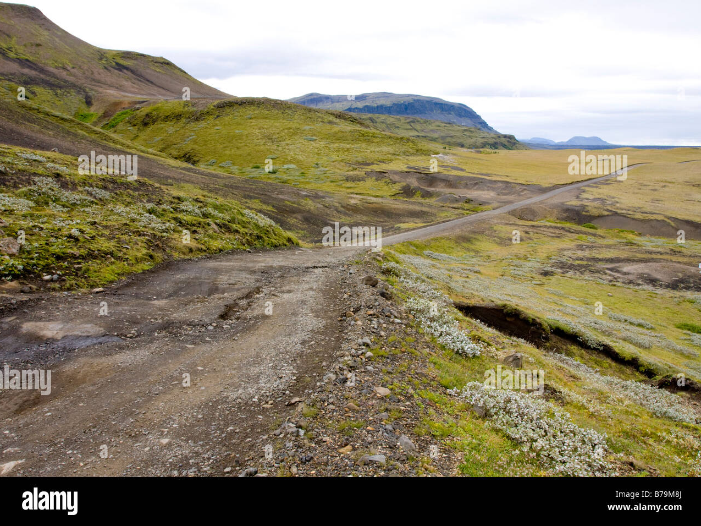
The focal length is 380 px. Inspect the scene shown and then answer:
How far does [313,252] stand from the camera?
31809 mm

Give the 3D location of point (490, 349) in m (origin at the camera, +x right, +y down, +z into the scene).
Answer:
(5.71, 3.52, 15.38)

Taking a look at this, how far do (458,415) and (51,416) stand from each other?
9448 mm

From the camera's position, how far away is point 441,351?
1371 cm

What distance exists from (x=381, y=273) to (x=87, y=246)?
1446 cm

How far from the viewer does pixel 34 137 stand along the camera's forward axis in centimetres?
3724

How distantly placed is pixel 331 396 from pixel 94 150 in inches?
1762

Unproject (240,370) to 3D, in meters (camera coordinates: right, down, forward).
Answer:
(-3.21, 3.14, 11.01)

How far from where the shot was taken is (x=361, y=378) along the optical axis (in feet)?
33.5

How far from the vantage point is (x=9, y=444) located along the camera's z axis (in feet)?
24.4

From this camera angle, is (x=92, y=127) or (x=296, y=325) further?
(x=92, y=127)

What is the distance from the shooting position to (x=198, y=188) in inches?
1589

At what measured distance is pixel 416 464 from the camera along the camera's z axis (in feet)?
23.6

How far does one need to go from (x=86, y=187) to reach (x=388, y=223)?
133 ft

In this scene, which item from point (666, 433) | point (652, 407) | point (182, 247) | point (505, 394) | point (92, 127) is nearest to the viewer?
point (505, 394)

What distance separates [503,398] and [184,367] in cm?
900

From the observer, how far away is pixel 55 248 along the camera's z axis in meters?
16.3

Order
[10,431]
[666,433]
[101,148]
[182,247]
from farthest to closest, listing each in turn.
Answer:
1. [101,148]
2. [182,247]
3. [666,433]
4. [10,431]

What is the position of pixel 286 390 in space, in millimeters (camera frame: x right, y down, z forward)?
(-1686, 3365, 9959)

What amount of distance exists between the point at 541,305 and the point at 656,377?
843 centimetres

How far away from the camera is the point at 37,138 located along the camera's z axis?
37.4 meters

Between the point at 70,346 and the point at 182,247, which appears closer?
the point at 70,346

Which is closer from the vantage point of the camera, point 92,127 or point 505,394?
point 505,394
